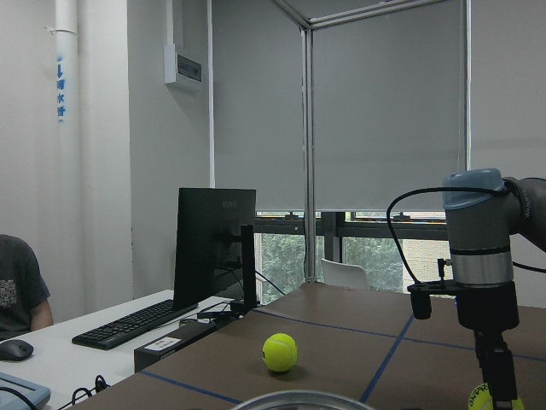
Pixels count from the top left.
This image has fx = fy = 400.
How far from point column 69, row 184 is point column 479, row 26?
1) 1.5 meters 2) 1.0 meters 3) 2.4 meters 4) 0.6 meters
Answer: 3) 2.4 meters
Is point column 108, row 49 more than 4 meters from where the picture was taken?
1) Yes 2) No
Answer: 2) No
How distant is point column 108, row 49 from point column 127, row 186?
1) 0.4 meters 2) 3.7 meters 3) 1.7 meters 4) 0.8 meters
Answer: 4) 0.8 meters
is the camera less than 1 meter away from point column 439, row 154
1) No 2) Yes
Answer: 1) No
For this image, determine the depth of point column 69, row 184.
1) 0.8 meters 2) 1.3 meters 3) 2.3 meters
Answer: 3) 2.3 meters
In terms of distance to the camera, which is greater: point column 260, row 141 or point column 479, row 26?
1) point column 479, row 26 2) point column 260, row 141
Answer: 2) point column 260, row 141
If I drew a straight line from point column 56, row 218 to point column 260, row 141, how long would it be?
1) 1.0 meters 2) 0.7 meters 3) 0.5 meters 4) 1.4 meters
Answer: 4) 1.4 meters
